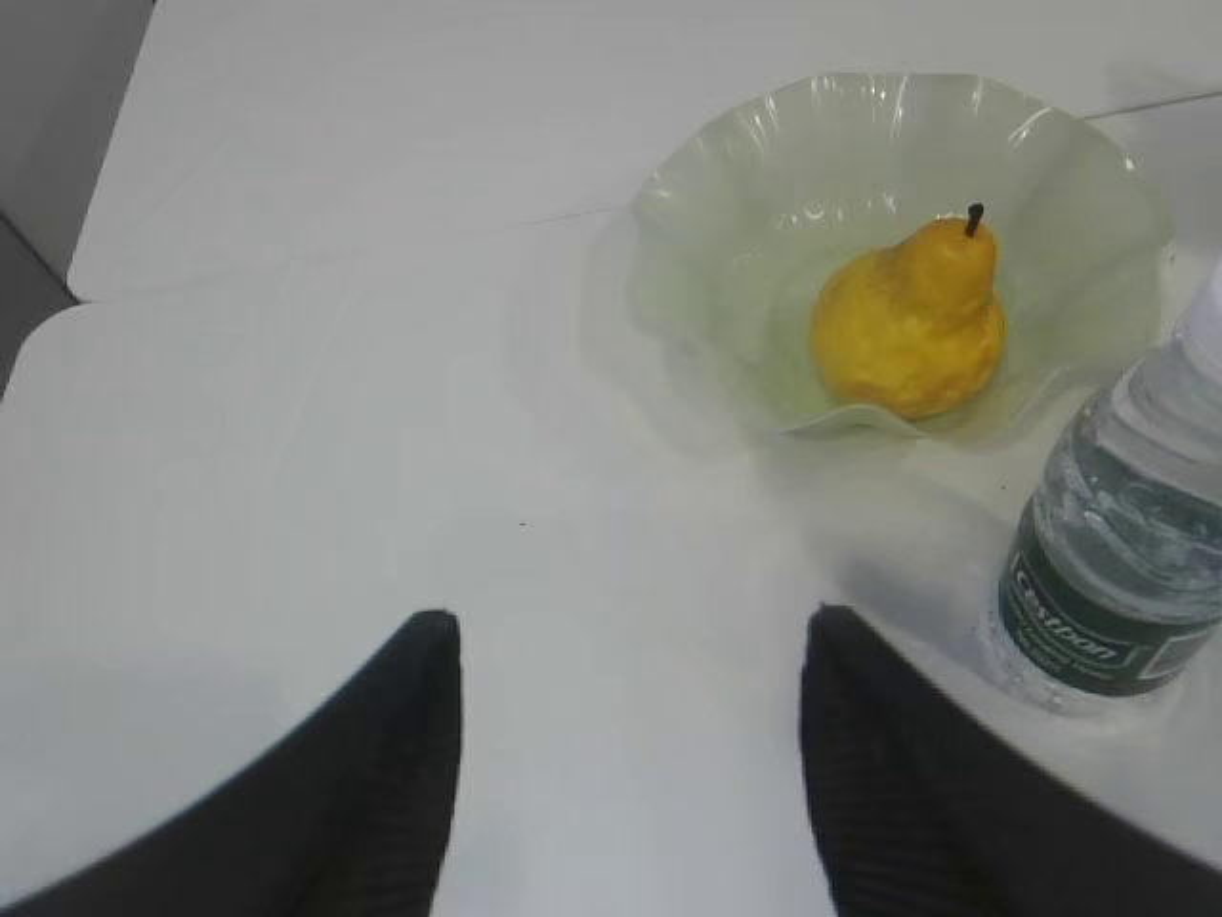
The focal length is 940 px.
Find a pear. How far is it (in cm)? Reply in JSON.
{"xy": [913, 321], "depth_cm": 34.9}
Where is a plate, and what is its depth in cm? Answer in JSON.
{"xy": [1070, 172], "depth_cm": 41.5}
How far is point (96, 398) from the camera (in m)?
0.469
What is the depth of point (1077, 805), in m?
0.077
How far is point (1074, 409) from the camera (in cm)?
38.5
